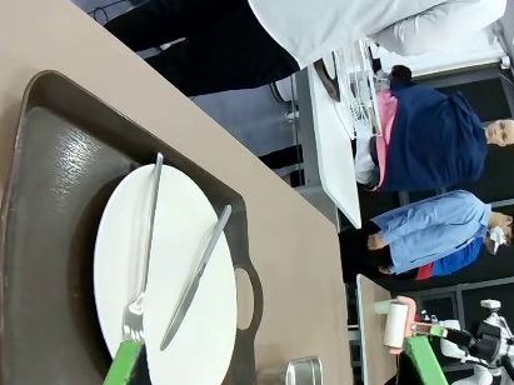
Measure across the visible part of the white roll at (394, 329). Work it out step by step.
True size: about 10.4 cm
Edges: (392, 348), (398, 304)
Apparent size = sqrt((398 - 392)^2 + (348 - 304)^2) = 44 px
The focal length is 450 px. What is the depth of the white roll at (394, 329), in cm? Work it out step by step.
Distance from the camera = focal length * true size / apparent size = 450 * 10.4 / 44 = 106.4 cm
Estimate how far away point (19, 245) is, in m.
0.30
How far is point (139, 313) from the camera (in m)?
0.40
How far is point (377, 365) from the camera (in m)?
2.22
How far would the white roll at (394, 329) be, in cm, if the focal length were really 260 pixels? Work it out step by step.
Distance from the camera = focal length * true size / apparent size = 260 * 10.4 / 44 = 61.5 cm
